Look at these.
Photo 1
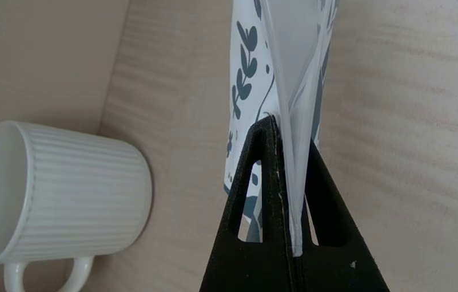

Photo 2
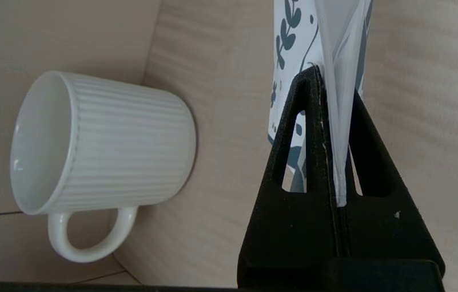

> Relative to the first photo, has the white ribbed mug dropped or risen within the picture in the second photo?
risen
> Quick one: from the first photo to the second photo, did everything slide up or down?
up
